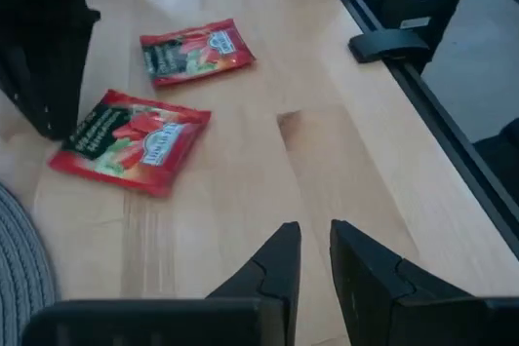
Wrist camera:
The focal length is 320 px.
1. can u tell if the red strawberry tea sachet seen at (127,147) is left or right of gripper
Answer in JSON.
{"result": "left"}
2. Along the approach vector, what's the offset from the TCP to the red strawberry tea sachet seen at (127,147) in cm? A rough figure will do. Answer in JSON.
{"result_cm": 8}
